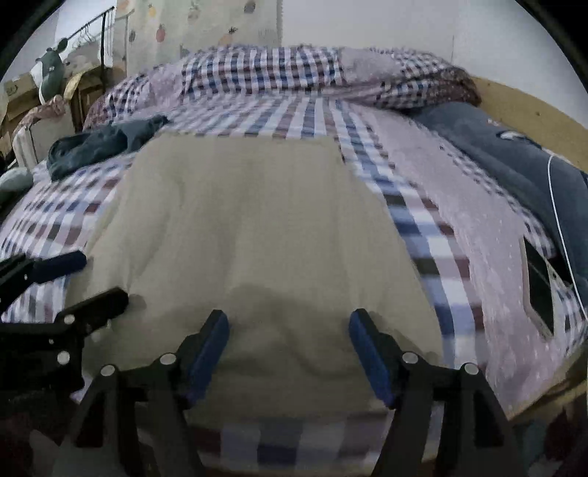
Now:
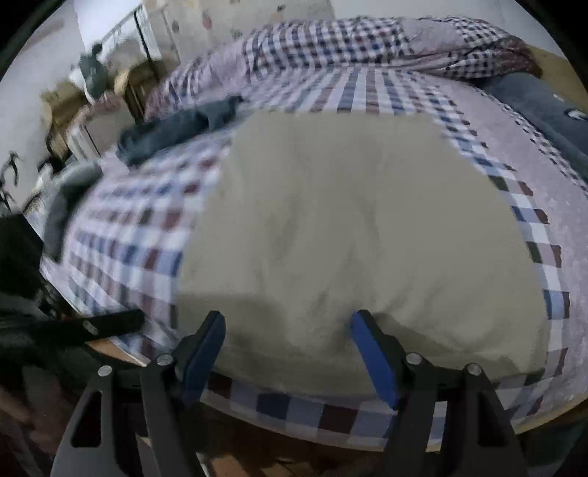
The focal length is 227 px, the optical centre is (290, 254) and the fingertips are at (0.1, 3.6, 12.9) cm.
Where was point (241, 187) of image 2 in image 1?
[125, 208]
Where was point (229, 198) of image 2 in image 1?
[113, 218]
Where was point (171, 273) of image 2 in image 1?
[63, 286]
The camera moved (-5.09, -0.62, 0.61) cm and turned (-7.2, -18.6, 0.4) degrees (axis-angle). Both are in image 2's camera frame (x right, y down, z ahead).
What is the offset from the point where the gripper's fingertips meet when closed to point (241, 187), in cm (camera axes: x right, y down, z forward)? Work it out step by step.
Match in image 1: (125, 208)
Lens distortion: too large to triangulate
Depth by eye ≈ 20.0 cm
Right of the camera ≈ -4.5 cm
Down from the camera ≈ -6.2 cm
Offset = (right, down, depth) - fingertips = (-4.5, -6.2, 20.0) - (0.1, 3.6, 12.9) = (-4.6, -9.8, 7.1) cm
Between the fingers? no
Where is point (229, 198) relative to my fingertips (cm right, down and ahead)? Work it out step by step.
Match in image 1: (113, 218)
Lens distortion: too large to triangulate
Depth by eye ≈ 19.9 cm
Right of the camera ≈ -5.6 cm
Down from the camera ≈ -5.1 cm
Offset = (right, down, depth) - fingertips = (-5.6, -5.1, 19.9) - (0.1, 3.6, 12.9) = (-5.7, -8.7, 7.0) cm
Between the fingers? no
